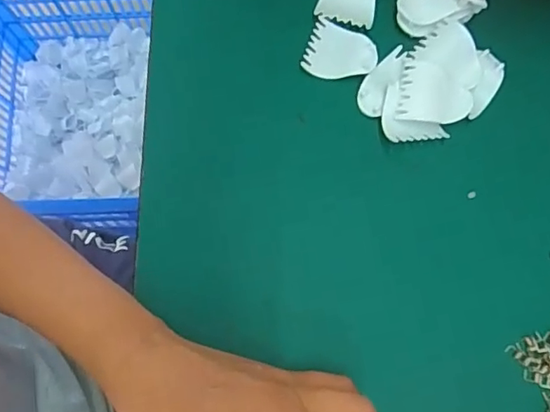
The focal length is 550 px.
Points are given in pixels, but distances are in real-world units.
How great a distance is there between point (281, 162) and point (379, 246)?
82 millimetres

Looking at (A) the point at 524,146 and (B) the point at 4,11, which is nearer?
(A) the point at 524,146

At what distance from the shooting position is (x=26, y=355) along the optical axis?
0.370 m

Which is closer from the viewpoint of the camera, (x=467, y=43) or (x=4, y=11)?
(x=467, y=43)

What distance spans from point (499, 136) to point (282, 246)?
0.156 meters

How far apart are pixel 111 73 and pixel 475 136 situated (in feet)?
2.783

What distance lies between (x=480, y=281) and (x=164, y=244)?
0.194 metres

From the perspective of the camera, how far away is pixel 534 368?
0.321 metres

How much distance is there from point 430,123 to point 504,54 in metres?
0.076

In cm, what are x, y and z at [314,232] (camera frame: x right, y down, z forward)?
(2.5, 1.7, 34.3)

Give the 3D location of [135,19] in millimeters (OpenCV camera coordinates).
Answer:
(-263, -351, 1033)

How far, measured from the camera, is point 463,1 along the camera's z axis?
35.3cm

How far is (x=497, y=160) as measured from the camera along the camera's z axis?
0.351m

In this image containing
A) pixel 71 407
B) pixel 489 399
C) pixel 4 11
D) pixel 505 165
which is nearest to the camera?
pixel 489 399

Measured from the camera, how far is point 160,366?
0.912 feet

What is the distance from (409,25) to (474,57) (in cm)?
4.7

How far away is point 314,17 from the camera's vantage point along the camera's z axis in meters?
0.369

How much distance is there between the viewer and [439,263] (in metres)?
0.338

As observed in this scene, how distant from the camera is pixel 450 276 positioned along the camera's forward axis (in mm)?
336

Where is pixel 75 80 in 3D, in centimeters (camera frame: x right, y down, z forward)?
(-38.1, -23.8, 104.5)

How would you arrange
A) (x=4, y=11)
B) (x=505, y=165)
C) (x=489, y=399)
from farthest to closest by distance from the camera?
(x=4, y=11), (x=505, y=165), (x=489, y=399)

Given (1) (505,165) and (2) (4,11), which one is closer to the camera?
(1) (505,165)

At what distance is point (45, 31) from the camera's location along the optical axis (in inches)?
41.29
